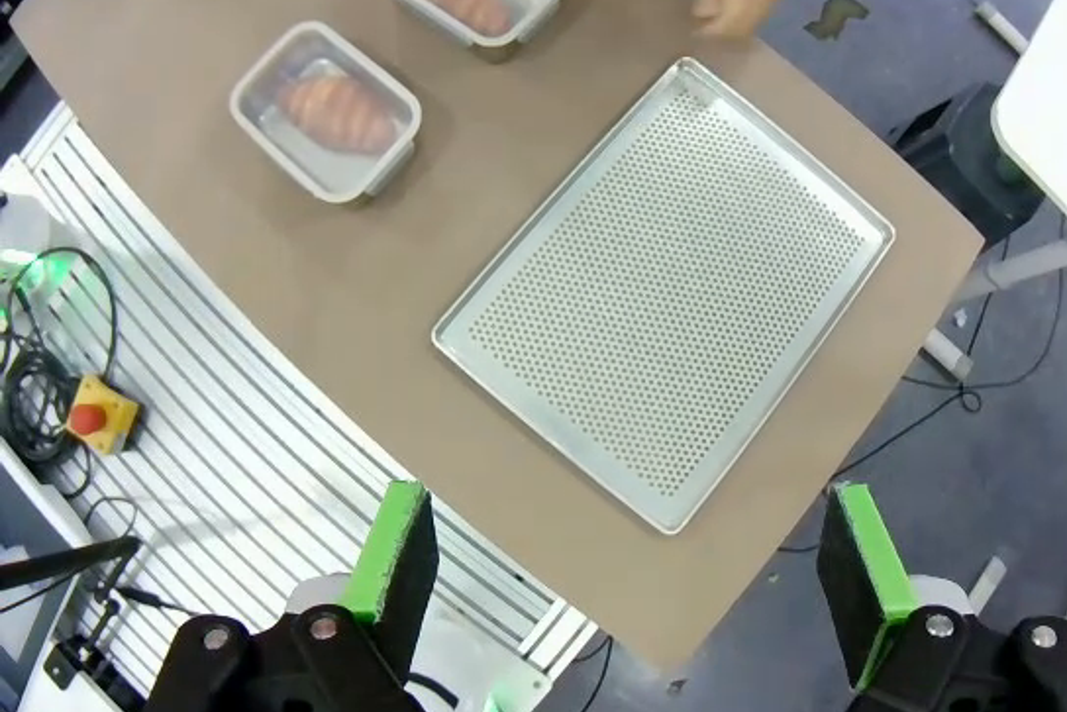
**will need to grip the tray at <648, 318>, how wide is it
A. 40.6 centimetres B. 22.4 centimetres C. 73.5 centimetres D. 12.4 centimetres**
A

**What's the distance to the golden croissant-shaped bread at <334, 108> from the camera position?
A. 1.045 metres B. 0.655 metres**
B

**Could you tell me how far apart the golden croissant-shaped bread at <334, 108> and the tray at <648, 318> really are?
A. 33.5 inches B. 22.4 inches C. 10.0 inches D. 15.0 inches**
D

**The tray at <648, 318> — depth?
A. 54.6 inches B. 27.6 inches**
B

